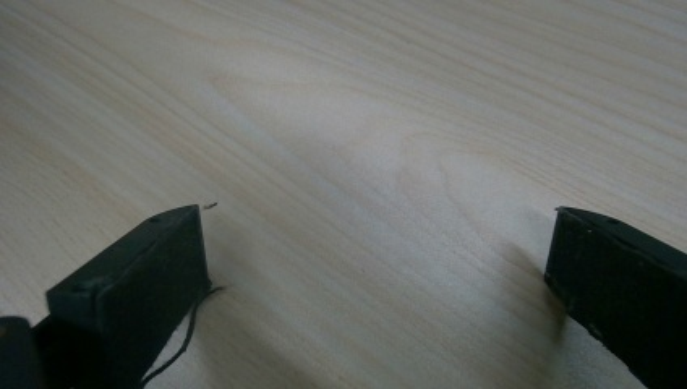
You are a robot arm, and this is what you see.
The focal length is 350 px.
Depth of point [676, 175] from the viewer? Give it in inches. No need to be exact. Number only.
4
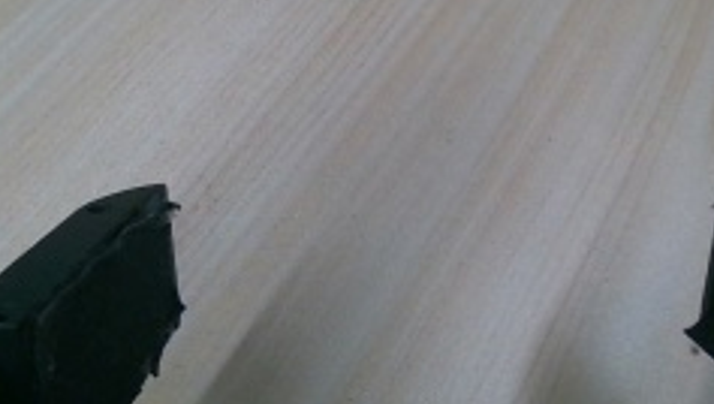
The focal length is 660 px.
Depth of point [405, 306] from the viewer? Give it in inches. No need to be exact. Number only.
5
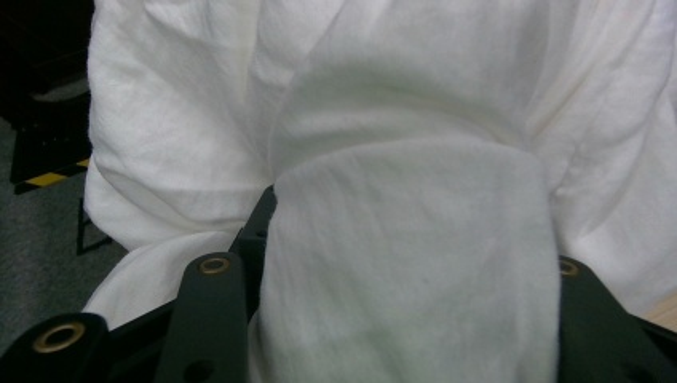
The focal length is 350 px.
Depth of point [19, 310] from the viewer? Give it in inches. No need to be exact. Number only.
38
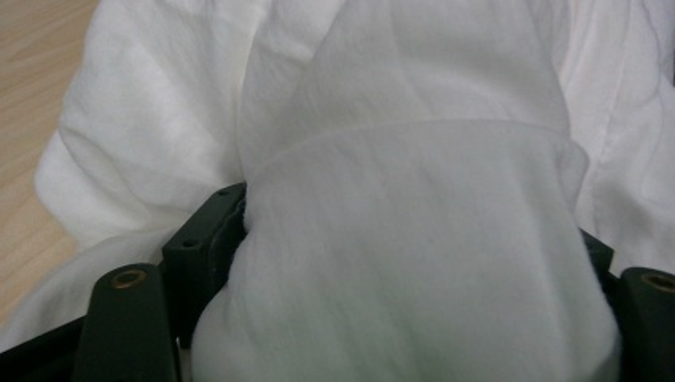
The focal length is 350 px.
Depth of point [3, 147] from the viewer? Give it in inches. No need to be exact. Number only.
6
